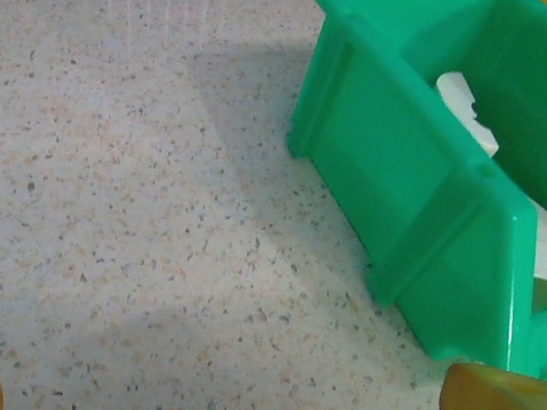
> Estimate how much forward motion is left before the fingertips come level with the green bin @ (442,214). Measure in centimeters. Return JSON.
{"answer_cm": 6.6}
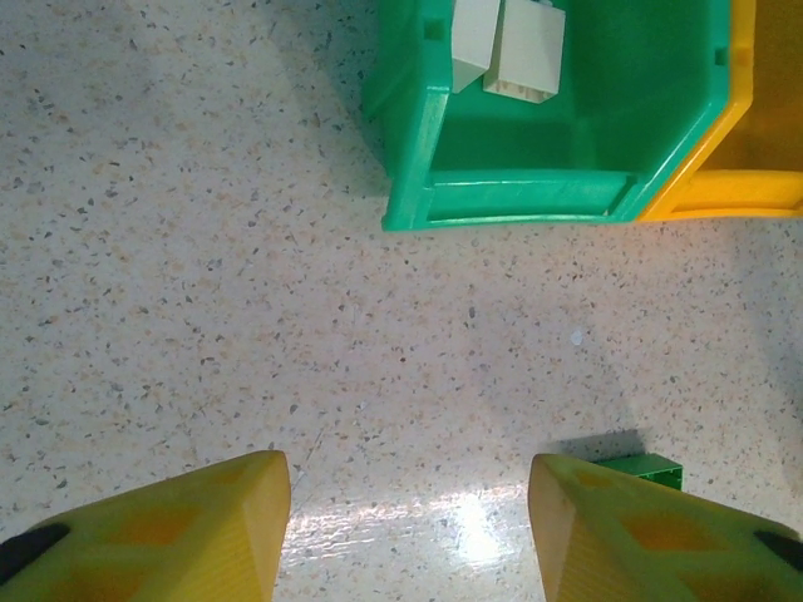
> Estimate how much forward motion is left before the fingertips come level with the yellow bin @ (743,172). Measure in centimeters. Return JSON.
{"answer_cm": 16.5}
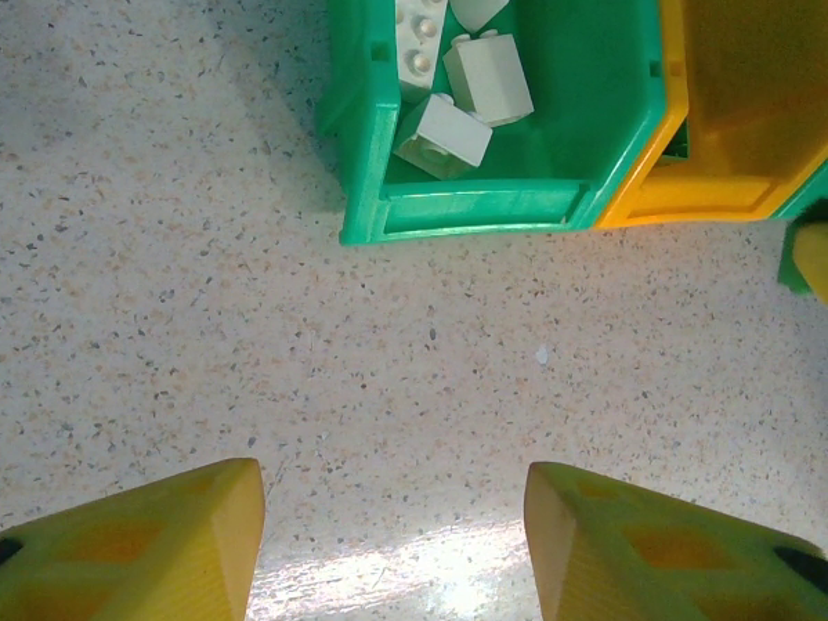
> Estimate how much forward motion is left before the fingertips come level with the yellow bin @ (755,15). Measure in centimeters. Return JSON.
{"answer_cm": 25.5}
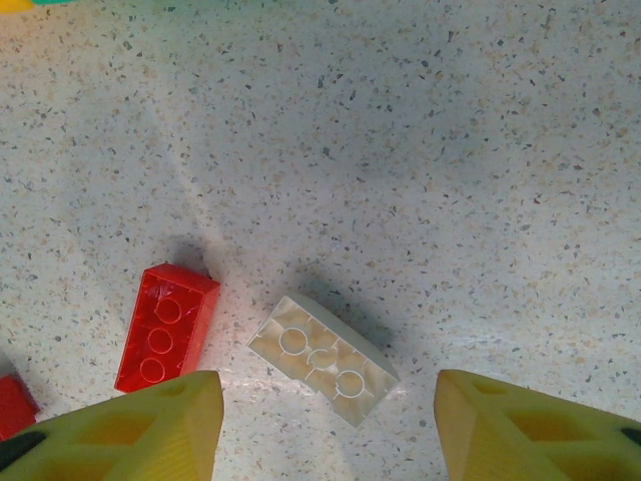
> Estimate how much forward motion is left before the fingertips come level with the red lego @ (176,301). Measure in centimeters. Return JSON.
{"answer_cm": 8.4}
